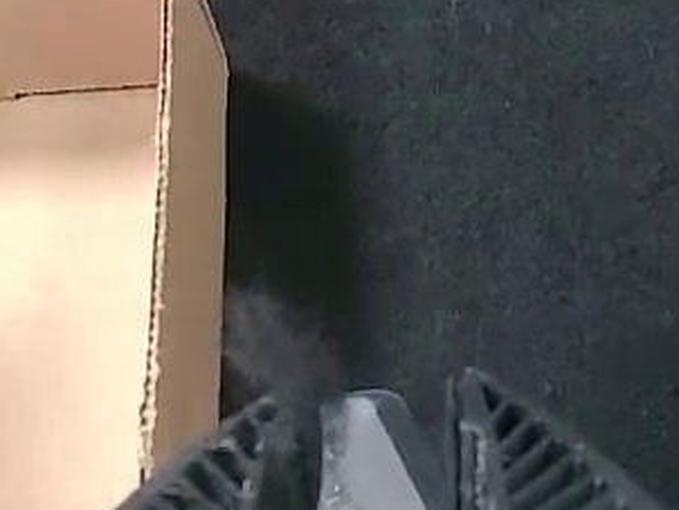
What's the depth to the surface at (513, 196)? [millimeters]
214
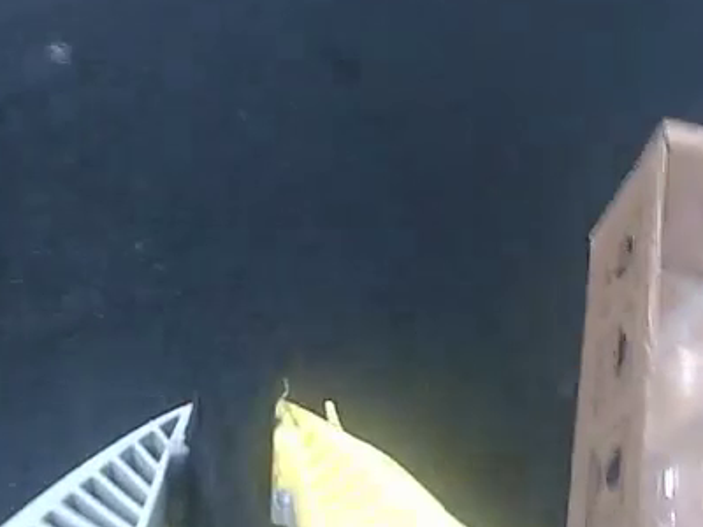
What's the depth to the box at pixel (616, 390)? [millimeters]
208
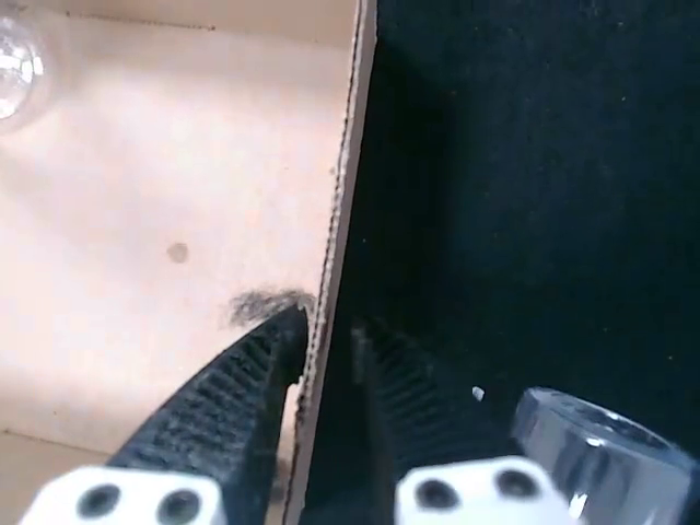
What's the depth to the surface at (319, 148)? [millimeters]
153
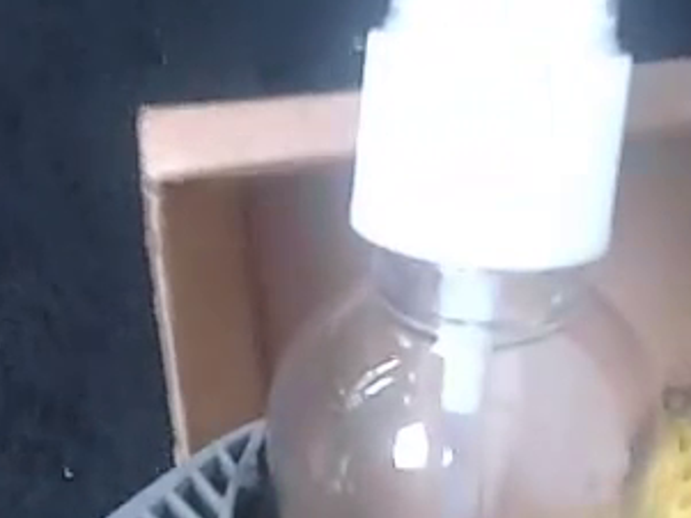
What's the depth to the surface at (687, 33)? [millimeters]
162
